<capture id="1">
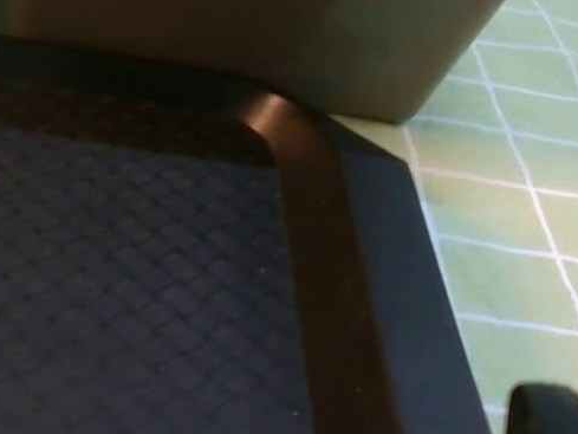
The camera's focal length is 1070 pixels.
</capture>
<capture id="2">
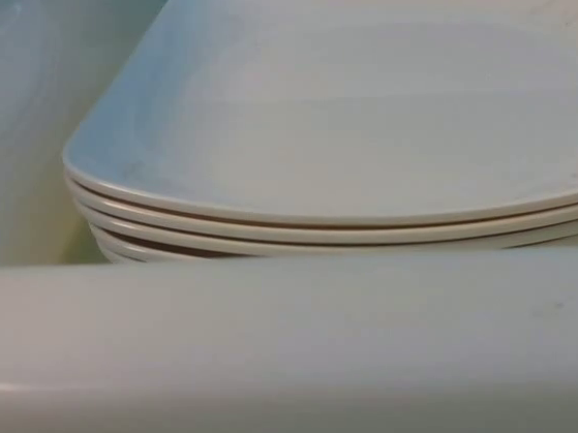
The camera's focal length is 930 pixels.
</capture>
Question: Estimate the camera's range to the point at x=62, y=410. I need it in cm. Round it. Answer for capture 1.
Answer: The estimated depth of the point at x=62, y=410 from the camera is 27 cm.

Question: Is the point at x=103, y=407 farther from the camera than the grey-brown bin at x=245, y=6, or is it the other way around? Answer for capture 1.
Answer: Between the point at x=103, y=407 and the grey-brown bin at x=245, y=6, the greater distance from the camera belongs to the grey-brown bin at x=245, y=6.

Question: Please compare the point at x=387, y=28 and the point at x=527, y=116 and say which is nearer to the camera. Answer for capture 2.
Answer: Comparing how far the point at x=387, y=28 and the point at x=527, y=116 are from the camera, the nearer is the point at x=527, y=116.

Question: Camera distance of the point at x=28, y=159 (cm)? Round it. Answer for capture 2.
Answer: The camera sees the point at x=28, y=159 at a depth of 38 cm.

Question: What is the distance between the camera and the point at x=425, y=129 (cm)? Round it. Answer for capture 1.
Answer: Measured from the camera, the point at x=425, y=129 is 44 cm away.

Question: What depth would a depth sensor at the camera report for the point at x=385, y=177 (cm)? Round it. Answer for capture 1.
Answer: The distance between the lens and the point at x=385, y=177 is 35 cm.

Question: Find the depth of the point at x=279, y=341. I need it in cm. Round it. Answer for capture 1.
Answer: The point at x=279, y=341 sits 31 cm from the camera.

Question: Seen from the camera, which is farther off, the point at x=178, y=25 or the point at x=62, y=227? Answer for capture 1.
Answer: Comparing the point at x=62, y=227 and the point at x=178, y=25, the more distant object is the point at x=178, y=25.

